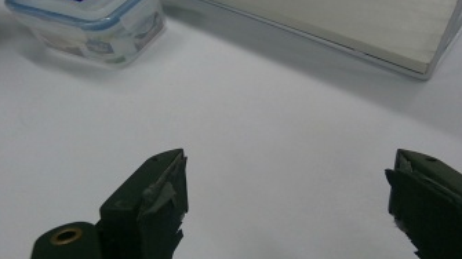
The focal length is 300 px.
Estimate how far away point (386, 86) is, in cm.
24.0
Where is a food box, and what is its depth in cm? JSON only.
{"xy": [88, 21], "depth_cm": 24.0}
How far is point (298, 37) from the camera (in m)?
0.285
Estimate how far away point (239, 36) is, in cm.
29.4
